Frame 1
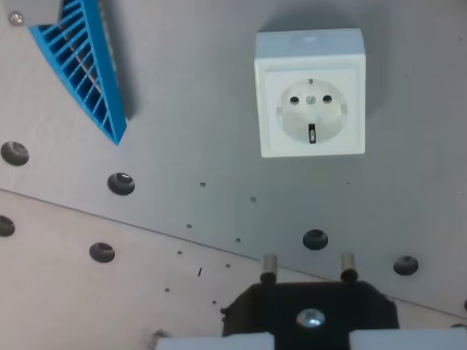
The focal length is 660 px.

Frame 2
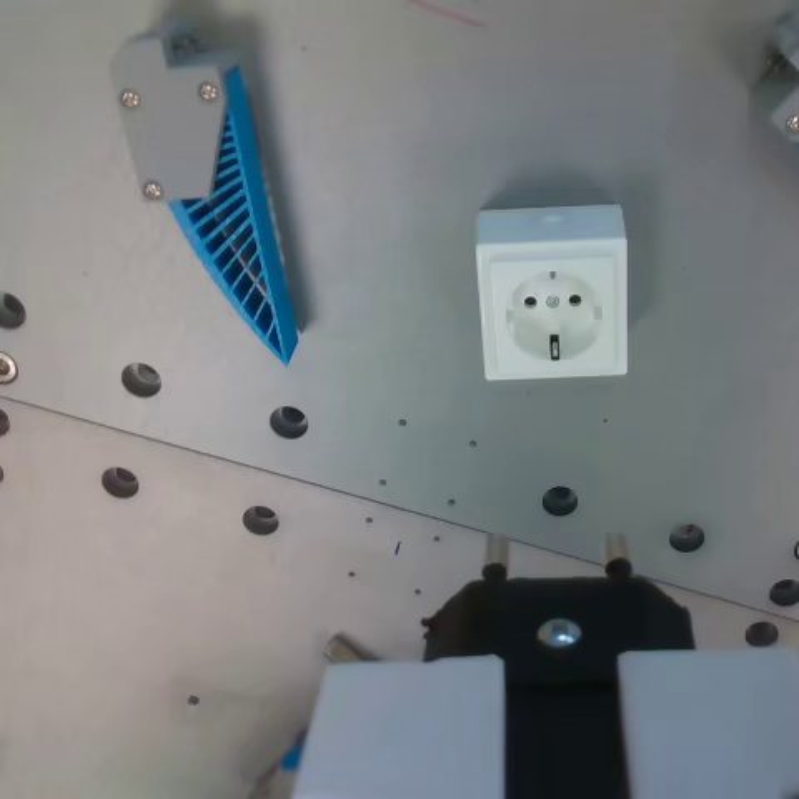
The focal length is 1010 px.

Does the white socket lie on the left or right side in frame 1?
Right.

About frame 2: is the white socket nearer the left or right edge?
Right.

